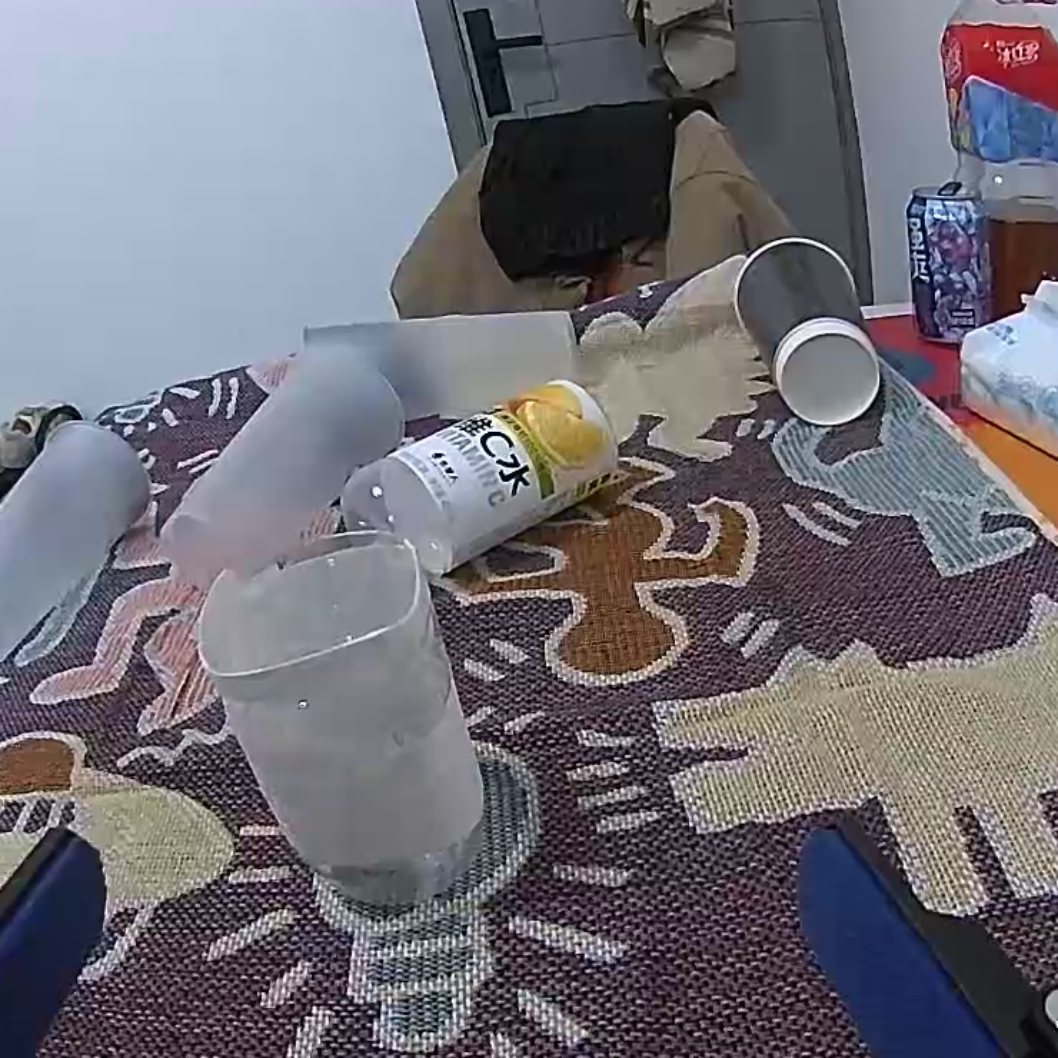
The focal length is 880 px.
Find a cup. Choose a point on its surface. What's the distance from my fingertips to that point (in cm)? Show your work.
Where the fingertips would meet: pixel (453, 818), depth: about 12.9 cm
Cup: pixel (323, 671), depth: about 20.9 cm
Forward = object depth - fingertip depth = 20.9 - 12.9 = 8.0 cm
Right of the fingertips: about -3.1 cm
Down from the fingertips: about -1.4 cm
Total distance = sqrt(forward^2 + right^2 + down^2) = sqrt(8.0^2 + (-3.1)^2 + (-1.4)^2) = 8.7 cm
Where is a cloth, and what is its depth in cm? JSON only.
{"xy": [721, 213], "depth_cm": 91.7}
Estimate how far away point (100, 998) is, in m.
0.252
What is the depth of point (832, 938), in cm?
9.9
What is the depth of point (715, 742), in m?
0.292
